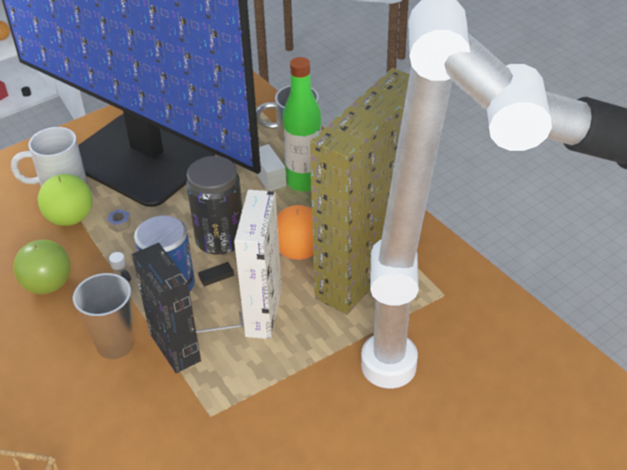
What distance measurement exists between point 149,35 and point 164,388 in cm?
51.4

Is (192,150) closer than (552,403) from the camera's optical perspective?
No

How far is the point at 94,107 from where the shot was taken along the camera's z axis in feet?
9.583

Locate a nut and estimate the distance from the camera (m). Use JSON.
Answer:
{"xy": [119, 224], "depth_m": 1.450}

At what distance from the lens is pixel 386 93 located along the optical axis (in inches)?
47.74

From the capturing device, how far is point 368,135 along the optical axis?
1.151m

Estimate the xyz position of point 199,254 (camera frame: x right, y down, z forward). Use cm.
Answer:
(-17.5, 3.1, 142.1)

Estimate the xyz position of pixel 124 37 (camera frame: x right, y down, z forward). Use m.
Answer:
(-0.286, -0.299, 1.398)

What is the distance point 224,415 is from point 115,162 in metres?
0.552

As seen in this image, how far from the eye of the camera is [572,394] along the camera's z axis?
1.223 m

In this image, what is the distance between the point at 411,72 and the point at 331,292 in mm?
469

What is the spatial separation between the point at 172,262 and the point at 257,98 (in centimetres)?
60.6

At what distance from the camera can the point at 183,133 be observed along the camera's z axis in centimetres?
145.6

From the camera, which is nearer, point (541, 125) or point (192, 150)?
point (541, 125)

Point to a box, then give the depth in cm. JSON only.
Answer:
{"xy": [353, 189], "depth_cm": 117.2}

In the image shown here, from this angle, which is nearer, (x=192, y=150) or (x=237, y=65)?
(x=237, y=65)

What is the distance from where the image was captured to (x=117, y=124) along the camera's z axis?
1644 mm

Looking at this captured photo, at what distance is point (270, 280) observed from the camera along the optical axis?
4.106 feet

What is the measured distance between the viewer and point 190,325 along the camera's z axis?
3.984 ft
